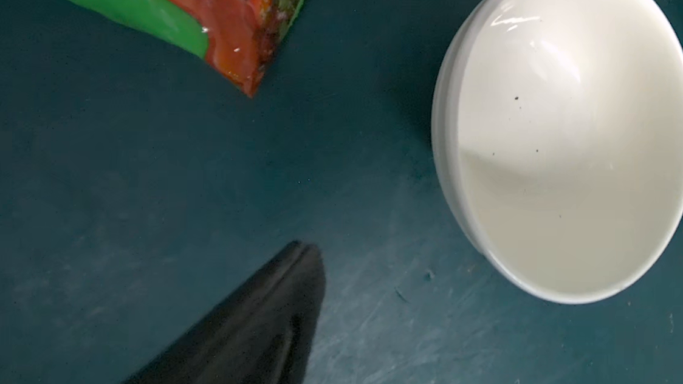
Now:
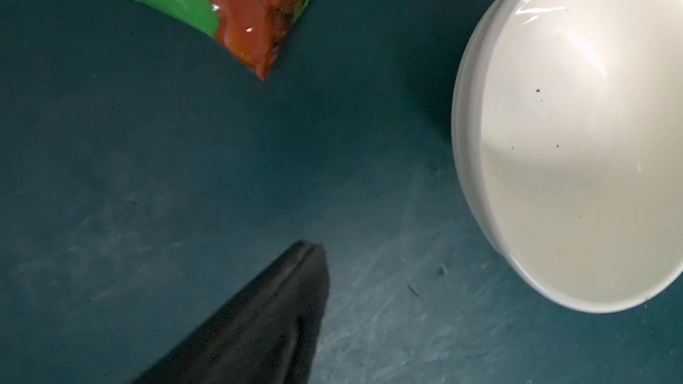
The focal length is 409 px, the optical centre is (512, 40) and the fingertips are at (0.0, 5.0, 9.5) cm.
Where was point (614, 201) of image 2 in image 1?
[591, 200]
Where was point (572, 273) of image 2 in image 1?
[552, 269]
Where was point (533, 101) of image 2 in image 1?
[512, 108]
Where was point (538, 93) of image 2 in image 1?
[517, 101]
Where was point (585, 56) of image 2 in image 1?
[560, 64]
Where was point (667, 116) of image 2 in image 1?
[638, 118]
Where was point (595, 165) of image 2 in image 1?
[573, 167]
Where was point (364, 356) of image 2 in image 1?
[354, 363]
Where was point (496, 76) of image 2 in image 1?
[474, 85]
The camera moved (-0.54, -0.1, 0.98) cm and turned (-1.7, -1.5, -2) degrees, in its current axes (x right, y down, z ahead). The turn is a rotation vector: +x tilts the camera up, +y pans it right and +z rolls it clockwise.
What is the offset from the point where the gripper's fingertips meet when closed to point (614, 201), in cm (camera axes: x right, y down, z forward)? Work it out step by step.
Same point in image 1: (591, 200)
Lens distortion: small
Corrected for the turn = (591, 200) rotated by (1.7, 1.5, 2) degrees = (596, 190)
Disparity in x = 596 − 614 = -18 px
Pixels from centre = 596 − 512 = 84 px
Depth = (focal length × move right − pixels from centre × move ahead) / disparity = (409 × (-0.54) − 84 × 0.98) / (-18) = (-220.86 − 82.32) / (-18) = -303.18 / (-18) = 16.8 cm
Right of the camera ≈ 4.2 cm
Down from the camera ≈ 6.2 cm
Offset = (right, down, depth) − fingertips = (4.2, 6.2, 16.8) − (0.0, 5.0, 9.5) = (4.2, 1.2, 7.3) cm
Is that point where the fingertips would close? no
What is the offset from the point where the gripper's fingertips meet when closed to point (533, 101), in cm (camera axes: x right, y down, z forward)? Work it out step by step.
Same point in image 1: (512, 108)
Lens distortion: small
Corrected for the turn = (512, 108) rotated by (1.7, 1.5, 2) degrees = (521, 96)
Disparity in x = 521 − 533 = -12 px
Pixels from centre = 521 − 512 = 9 px
Depth = (focal length × move right − pixels from centre × move ahead) / disparity = (409 × (-0.54) − 9 × 0.98) / (-12) = (-220.86 − 8.82) / (-12) = -229.68 / (-12) = 19.1 cm
Right of the camera ≈ 1.0 cm
Down from the camera ≈ 2.7 cm
Offset = (right, down, depth) − fingertips = (1.0, 2.7, 19.1) − (0.0, 5.0, 9.5) = (1.0, -2.3, 9.6) cm
Is that point where the fingertips would close? no
